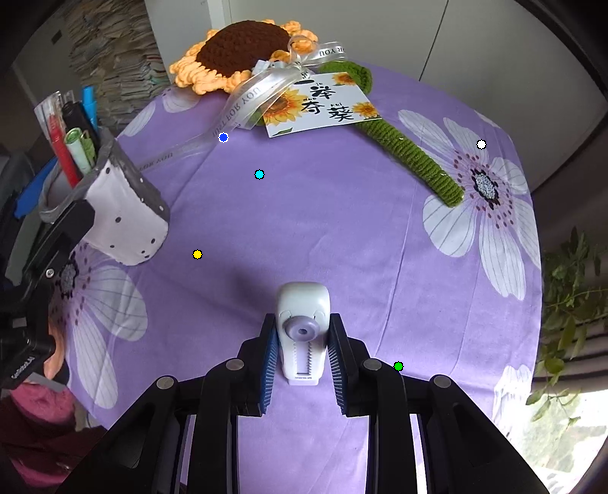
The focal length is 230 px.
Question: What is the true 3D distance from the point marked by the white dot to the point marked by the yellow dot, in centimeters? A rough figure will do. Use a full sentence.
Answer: The point marked by the white dot and the point marked by the yellow dot sit about 38 cm from each other.

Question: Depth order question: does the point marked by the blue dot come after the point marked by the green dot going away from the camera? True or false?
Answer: true

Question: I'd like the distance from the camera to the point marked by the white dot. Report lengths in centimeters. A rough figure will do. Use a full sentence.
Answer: The distance from the camera to the point marked by the white dot is 23 cm.

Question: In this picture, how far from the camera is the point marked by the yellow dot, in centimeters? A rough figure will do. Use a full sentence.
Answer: The point marked by the yellow dot appears at a camera distance of 17 cm.

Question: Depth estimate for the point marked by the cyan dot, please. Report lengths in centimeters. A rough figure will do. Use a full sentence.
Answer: In camera coordinates, the point marked by the cyan dot has a depth of 19 cm.

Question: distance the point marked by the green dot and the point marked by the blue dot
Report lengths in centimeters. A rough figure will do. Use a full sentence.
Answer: The Euclidean distance from the point marked by the green dot to the point marked by the blue dot measures 26 cm.

